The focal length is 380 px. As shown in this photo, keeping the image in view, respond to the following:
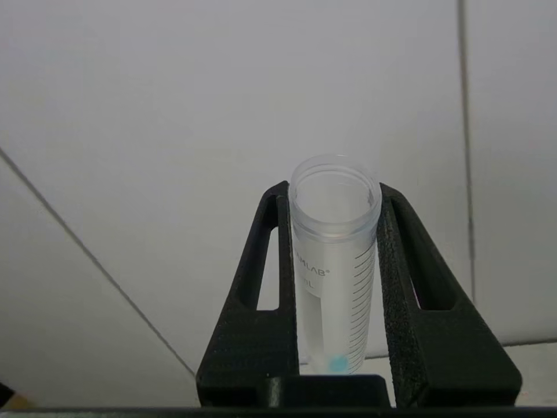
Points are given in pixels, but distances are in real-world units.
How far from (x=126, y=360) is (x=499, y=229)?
56.3 cm

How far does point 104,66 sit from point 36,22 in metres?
0.051

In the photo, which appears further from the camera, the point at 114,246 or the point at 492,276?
the point at 114,246

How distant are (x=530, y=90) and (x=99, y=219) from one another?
1.349ft

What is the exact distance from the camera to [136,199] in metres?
0.379

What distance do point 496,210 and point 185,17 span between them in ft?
1.005

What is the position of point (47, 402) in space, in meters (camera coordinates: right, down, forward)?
(-0.468, 0.393, 0.790)

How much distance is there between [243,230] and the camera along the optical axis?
1.266 feet

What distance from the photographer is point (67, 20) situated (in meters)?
0.275

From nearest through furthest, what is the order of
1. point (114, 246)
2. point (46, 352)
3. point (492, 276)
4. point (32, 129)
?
point (32, 129)
point (492, 276)
point (114, 246)
point (46, 352)

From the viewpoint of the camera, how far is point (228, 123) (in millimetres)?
311

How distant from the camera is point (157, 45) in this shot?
0.909 feet

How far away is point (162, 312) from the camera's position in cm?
49.6

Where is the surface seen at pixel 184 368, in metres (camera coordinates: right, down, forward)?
(-0.145, 0.249, 0.594)

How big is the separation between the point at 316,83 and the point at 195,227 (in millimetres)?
196

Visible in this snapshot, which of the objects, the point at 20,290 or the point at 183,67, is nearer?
the point at 183,67

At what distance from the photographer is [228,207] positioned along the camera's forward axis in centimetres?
36.9

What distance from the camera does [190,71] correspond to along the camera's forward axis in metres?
0.286

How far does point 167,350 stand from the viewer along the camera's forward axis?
562 millimetres

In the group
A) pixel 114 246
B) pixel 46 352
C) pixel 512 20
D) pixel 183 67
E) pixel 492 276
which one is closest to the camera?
pixel 512 20

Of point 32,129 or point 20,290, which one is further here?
point 20,290

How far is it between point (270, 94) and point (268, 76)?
1.4cm

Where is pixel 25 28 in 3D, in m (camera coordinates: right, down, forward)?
(-0.185, -0.132, 0.284)
